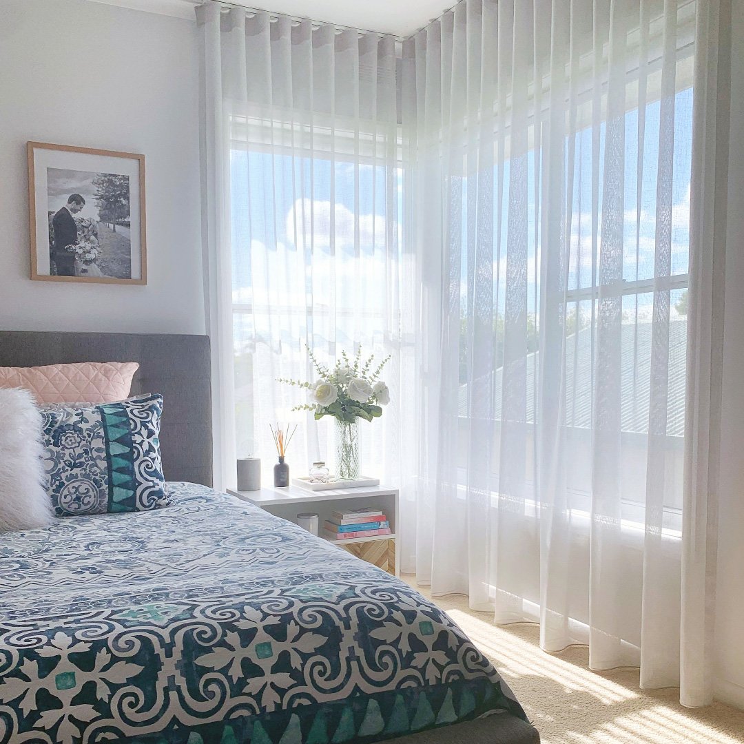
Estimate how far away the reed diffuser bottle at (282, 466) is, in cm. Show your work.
Edges: (277, 422), (282, 486)
Physical span ≈ 28.9 cm
Span in pixels = √((282 − 277)² + (486 − 422)²) = 64 px
Focal length ≈ 750 px
Distance = focal length × physical span ÷ span in pixels = 750 × 28.9 ÷ 64 = 338.7 cm
